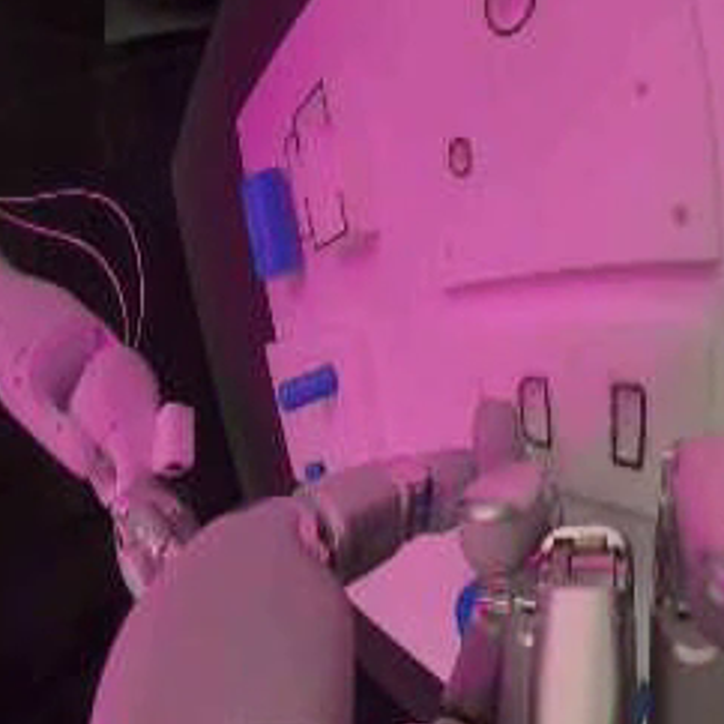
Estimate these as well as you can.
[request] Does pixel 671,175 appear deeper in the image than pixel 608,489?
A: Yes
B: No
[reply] B
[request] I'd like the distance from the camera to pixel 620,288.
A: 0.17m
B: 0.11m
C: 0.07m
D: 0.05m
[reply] B
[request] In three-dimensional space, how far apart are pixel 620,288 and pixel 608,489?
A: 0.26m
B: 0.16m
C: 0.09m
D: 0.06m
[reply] D
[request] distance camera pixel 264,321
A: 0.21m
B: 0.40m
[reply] B
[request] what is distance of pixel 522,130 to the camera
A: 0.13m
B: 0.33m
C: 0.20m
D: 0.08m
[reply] A
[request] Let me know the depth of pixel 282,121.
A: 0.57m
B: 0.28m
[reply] B
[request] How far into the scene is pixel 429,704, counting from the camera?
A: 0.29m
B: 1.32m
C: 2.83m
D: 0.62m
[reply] A
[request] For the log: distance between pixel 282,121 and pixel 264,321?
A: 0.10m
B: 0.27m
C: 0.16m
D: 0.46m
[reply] C
